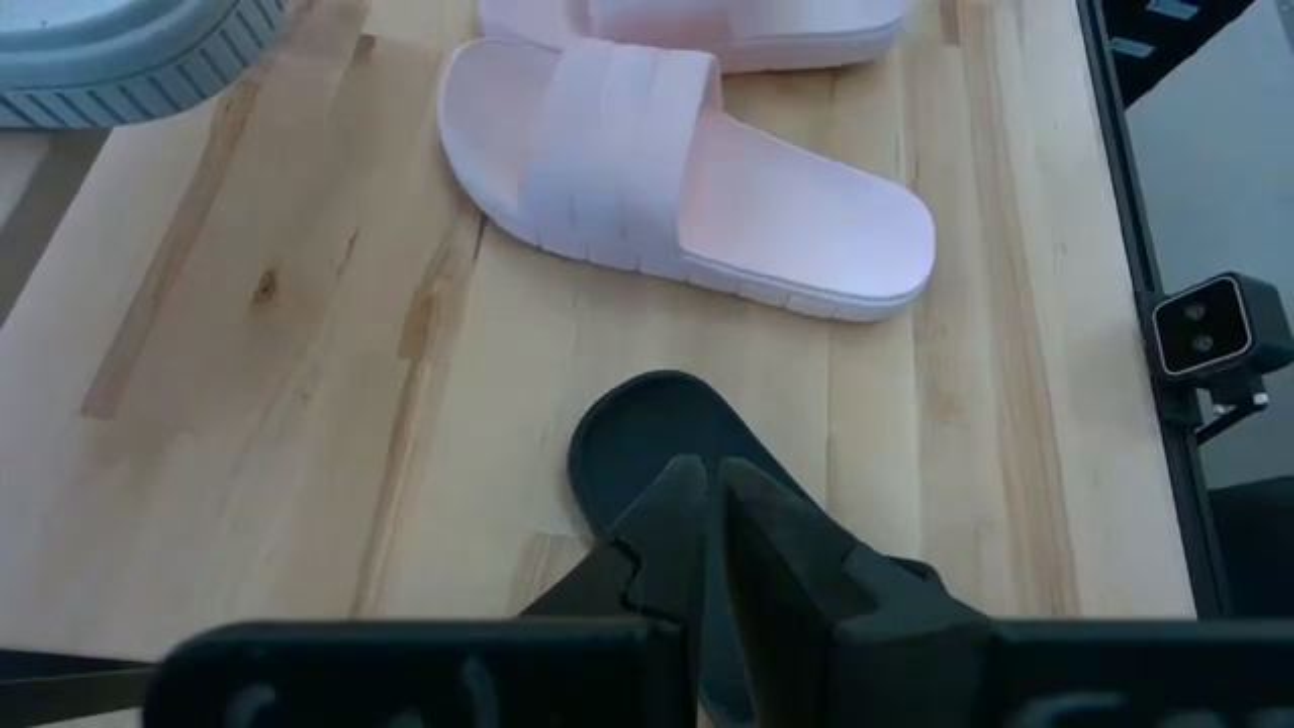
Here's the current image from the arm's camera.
Width-wise, the wide strap at (631, 92) comes in at 68 mm.
Looking through the camera, the black slide is about 270 mm away.
From the lens, the wide strap at (631, 92) is about 286 mm away.
